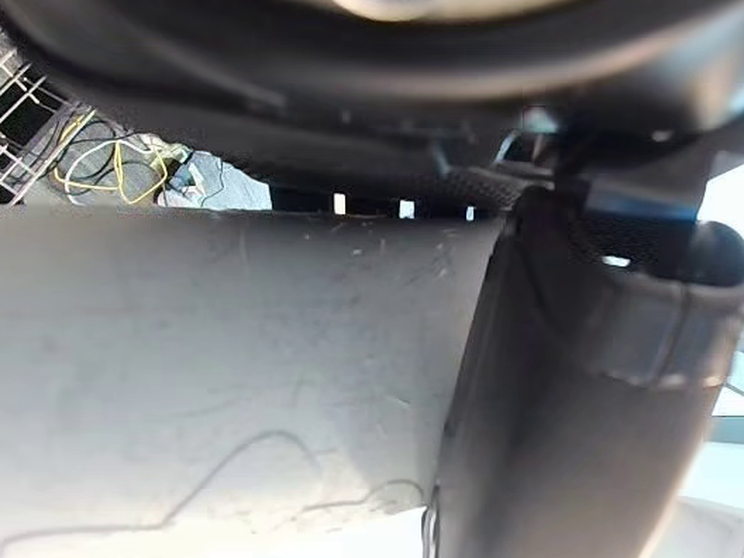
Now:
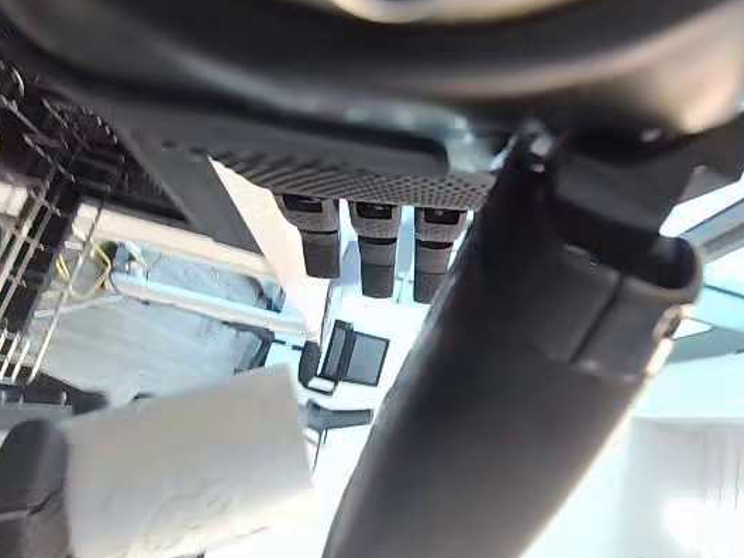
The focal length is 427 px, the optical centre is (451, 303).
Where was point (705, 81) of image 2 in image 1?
on the gripper
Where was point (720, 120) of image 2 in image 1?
on the gripper
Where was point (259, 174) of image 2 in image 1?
on the gripper
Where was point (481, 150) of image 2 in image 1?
moved
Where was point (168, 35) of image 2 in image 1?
on the gripper
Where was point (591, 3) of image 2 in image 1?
on the gripper
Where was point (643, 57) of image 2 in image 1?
on the gripper
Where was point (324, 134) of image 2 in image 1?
on the gripper
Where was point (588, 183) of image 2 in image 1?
on the gripper
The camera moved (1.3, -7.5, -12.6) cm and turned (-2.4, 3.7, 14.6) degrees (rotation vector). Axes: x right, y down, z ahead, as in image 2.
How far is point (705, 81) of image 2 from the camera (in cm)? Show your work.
Match in image 1: it moves with the camera, so can't triangulate
Depth by eye: about 4.5 cm
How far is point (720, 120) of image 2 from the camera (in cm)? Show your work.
Match in image 1: it moves with the camera, so can't triangulate
Depth by eye: about 5.0 cm
